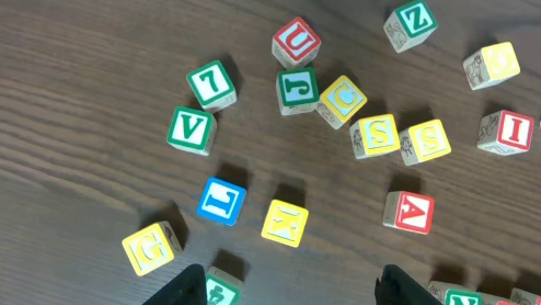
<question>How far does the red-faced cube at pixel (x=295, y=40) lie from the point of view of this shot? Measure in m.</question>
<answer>0.293 m</answer>
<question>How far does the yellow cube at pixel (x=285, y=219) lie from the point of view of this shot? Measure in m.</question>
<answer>0.274 m</answer>
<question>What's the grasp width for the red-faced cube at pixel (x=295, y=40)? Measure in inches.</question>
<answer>1.5 in</answer>
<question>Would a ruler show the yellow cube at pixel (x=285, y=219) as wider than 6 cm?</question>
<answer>no</answer>
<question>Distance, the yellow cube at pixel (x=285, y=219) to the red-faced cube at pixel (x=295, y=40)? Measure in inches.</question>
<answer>5.8 in</answer>
